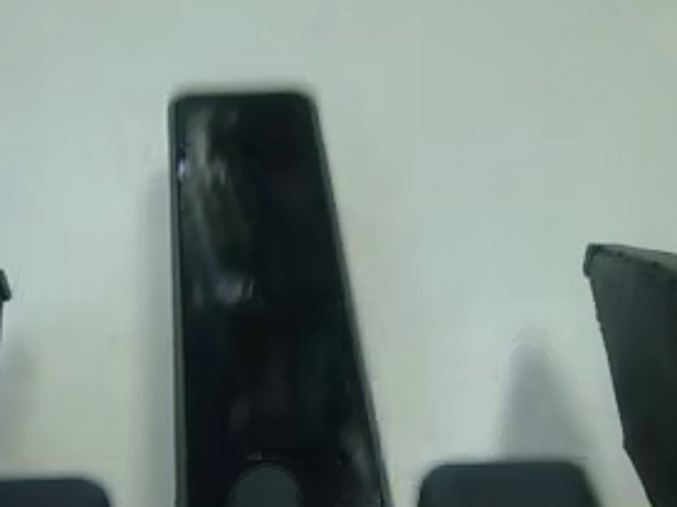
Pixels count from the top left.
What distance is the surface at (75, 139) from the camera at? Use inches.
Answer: around 5.8 in
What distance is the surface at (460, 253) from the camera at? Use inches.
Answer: around 5.4 in
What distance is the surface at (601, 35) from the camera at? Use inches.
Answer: around 7.2 in
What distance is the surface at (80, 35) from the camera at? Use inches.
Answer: around 6.5 in
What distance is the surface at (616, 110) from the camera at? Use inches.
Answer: around 6.6 in
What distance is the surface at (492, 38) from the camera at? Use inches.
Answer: around 7.0 in
